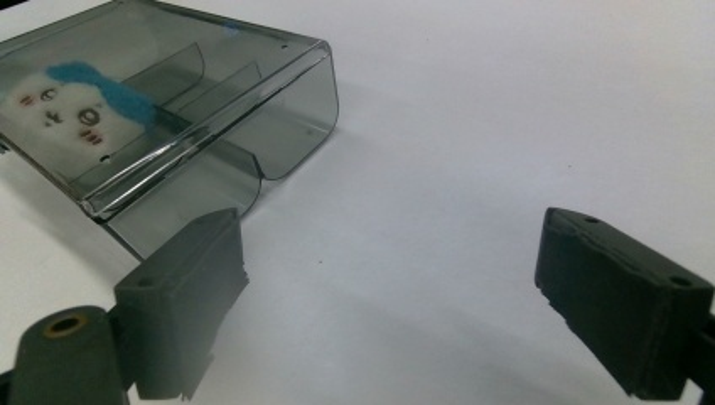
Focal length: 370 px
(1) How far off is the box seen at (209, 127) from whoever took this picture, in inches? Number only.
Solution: 6
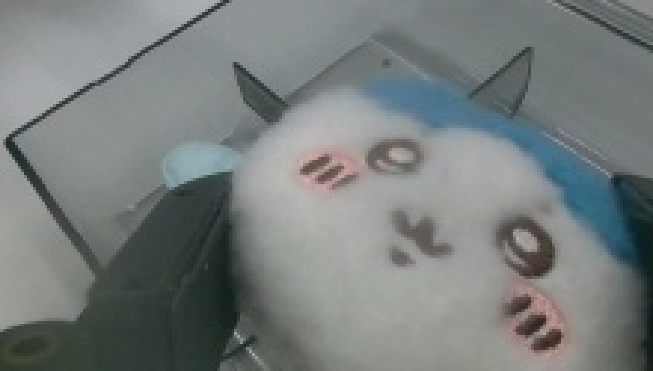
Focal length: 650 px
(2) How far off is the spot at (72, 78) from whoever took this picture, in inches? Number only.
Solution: 9
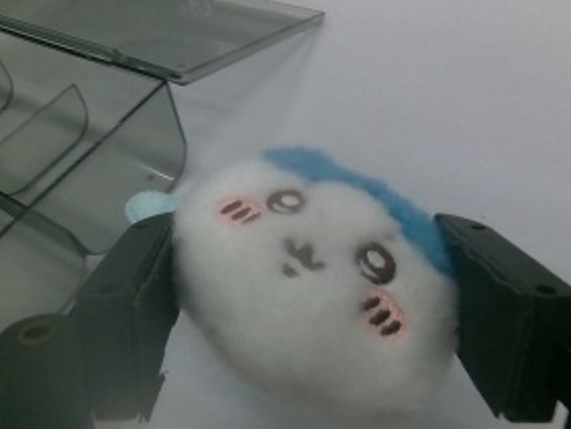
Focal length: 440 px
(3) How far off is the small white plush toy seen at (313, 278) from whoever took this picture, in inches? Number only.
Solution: 3
